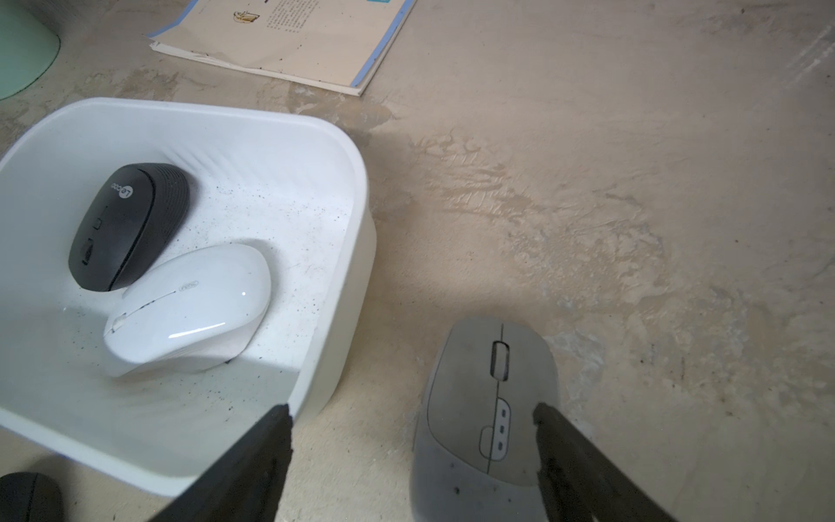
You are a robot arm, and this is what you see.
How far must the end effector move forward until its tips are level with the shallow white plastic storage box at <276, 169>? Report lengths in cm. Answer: ~14.6 centimetres
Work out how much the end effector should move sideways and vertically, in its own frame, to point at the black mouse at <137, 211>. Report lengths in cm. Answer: 19.7 centimetres left, then 2.3 centimetres up
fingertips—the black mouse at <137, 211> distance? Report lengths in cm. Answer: ~24.0 centimetres
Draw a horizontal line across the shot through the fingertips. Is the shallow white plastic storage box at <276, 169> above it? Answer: yes
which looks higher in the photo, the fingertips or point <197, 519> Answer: the fingertips
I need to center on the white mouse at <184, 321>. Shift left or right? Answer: left
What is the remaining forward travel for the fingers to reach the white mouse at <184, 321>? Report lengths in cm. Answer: ~7.4 centimetres
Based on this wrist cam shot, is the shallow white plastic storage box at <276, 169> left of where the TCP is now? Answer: yes
